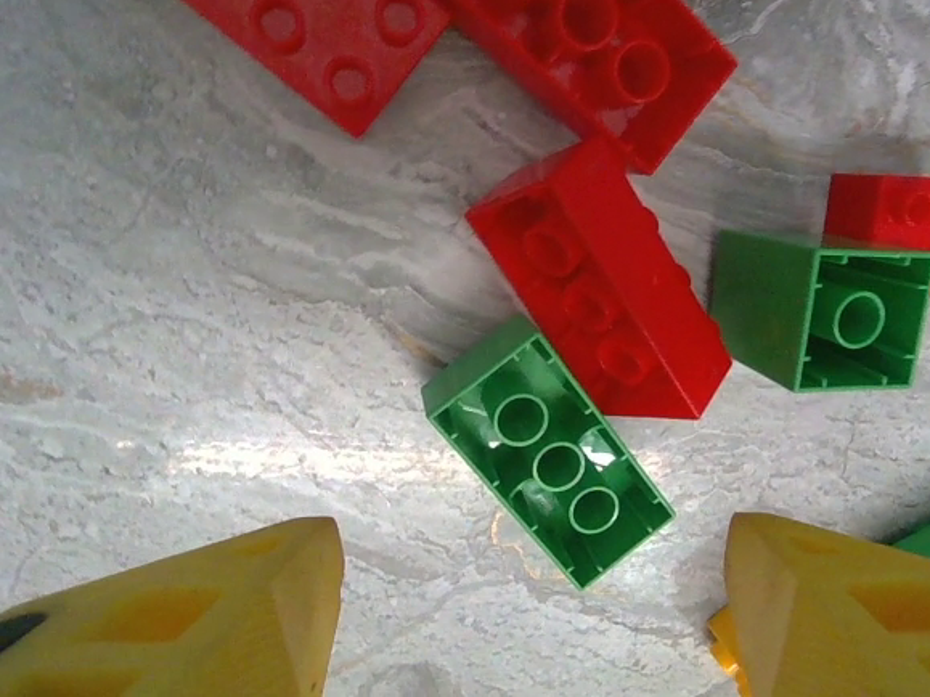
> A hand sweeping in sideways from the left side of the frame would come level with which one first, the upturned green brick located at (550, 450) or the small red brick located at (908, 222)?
the upturned green brick
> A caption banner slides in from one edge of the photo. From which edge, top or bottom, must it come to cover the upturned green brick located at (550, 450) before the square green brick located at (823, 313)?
bottom
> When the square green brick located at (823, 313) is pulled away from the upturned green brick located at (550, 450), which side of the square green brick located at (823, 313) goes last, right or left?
left
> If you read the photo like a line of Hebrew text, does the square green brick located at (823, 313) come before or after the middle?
before
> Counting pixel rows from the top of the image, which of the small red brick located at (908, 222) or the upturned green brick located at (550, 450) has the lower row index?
the small red brick
